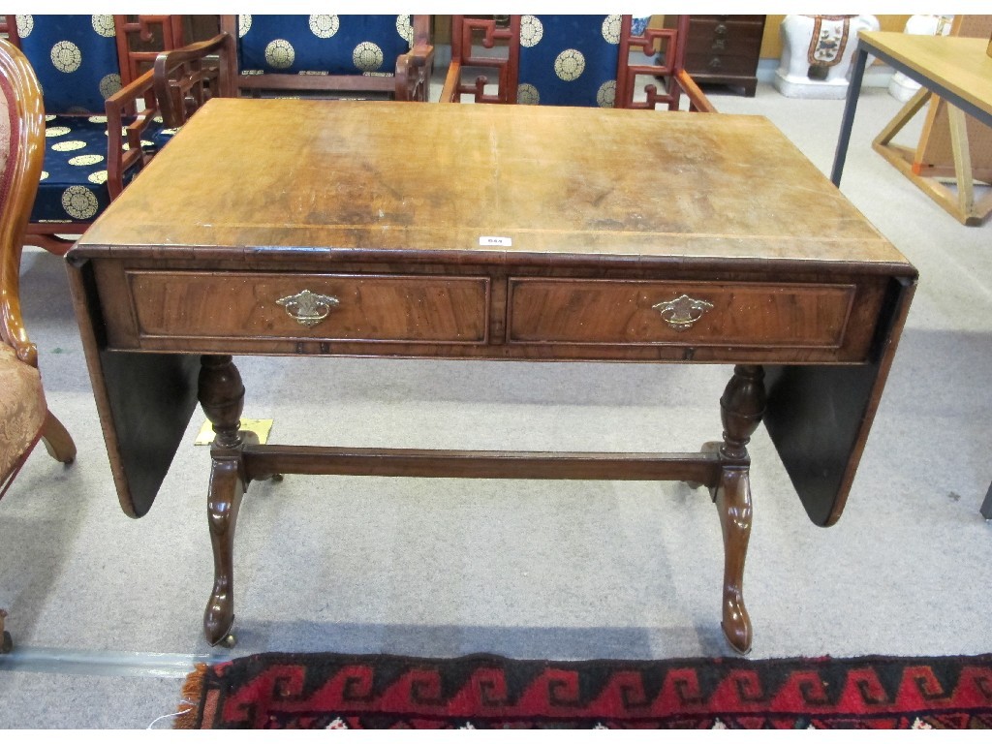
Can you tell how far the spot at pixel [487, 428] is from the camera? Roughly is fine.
Roughly 257 cm.
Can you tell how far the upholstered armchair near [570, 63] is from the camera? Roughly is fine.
Roughly 292 cm.
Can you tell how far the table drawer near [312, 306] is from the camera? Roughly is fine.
Roughly 169 cm.
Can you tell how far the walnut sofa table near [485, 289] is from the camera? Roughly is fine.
Roughly 169 cm.
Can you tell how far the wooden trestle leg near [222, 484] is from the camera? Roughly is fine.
Roughly 206 cm.
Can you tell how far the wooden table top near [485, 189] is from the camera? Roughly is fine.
Roughly 183 cm.
